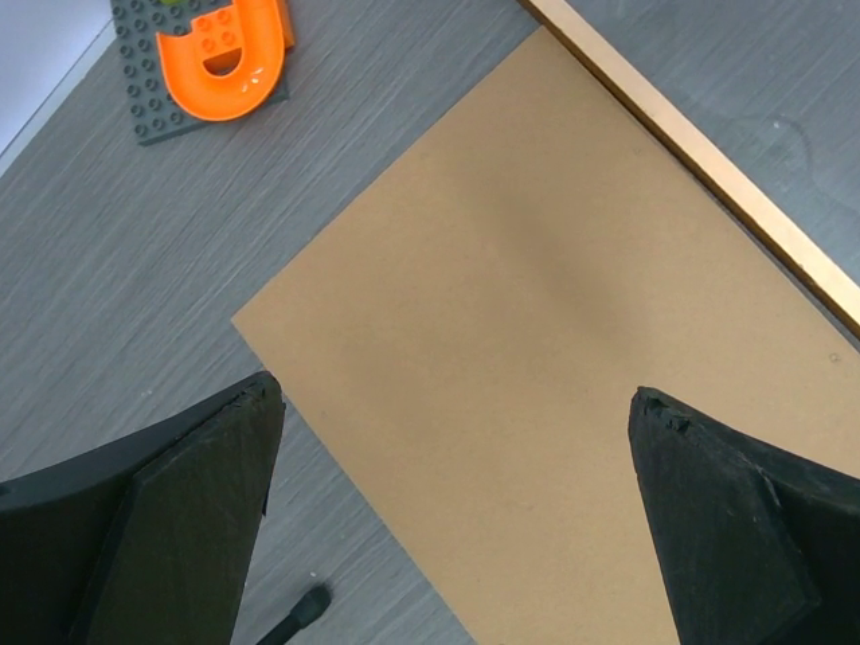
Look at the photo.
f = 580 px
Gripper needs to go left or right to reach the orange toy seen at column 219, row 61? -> Left.
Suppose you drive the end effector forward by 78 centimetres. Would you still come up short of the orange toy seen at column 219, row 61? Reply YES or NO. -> NO.
